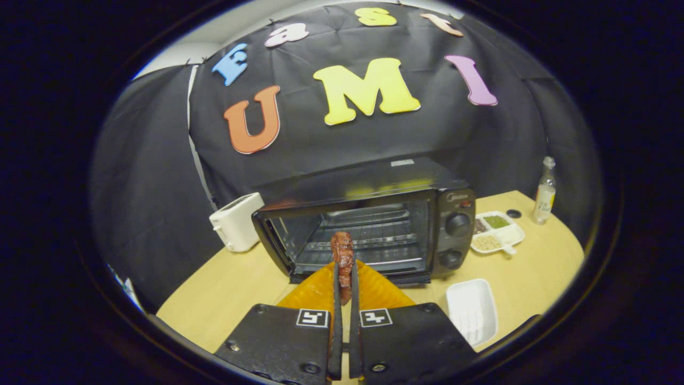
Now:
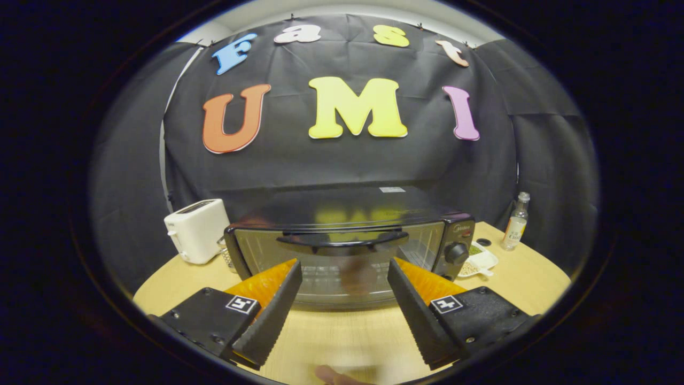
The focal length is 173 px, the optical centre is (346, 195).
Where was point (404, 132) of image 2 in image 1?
[417, 105]
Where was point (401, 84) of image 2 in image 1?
[402, 60]
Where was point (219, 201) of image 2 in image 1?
[256, 194]
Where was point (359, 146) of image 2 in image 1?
[375, 125]
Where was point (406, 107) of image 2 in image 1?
[413, 81]
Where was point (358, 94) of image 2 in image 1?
[362, 77]
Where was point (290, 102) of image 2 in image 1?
[302, 97]
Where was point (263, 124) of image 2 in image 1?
[282, 120]
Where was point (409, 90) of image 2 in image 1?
[412, 65]
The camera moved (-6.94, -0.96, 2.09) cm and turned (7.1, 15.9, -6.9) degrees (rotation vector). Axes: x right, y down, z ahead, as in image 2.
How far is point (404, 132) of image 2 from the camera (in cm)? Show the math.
In image 1: (417, 105)
Lens distortion: too large to triangulate
Depth: about 55.0 cm
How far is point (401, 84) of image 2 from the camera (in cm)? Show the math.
In image 1: (402, 60)
Lens distortion: too large to triangulate
Depth: about 52.1 cm
